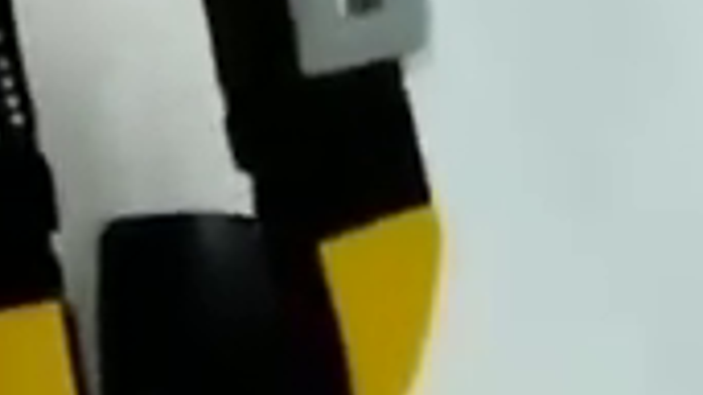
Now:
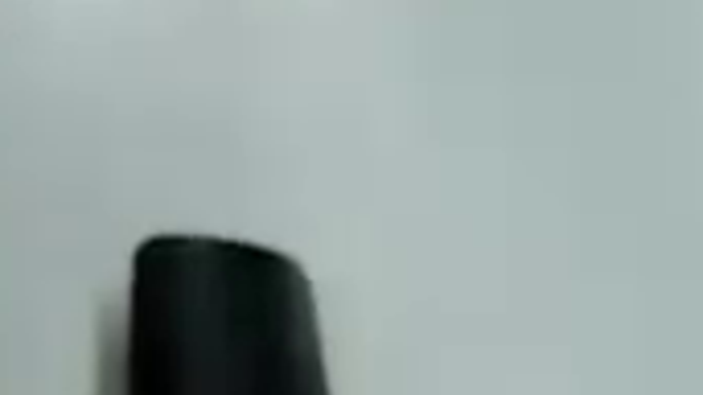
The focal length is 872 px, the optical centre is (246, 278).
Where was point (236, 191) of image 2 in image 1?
hidden
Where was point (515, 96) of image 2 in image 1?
[551, 65]
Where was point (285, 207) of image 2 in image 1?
hidden
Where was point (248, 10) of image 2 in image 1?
out of view
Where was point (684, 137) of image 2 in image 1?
out of view
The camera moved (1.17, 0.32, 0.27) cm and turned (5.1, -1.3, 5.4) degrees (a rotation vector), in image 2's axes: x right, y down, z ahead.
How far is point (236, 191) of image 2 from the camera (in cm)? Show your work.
Match in image 1: hidden, so can't triangulate
Depth ≈ 21.0 cm
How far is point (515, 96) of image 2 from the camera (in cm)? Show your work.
Match in image 1: (551, 65)
Lens distortion: too large to triangulate
Depth ≈ 24.0 cm
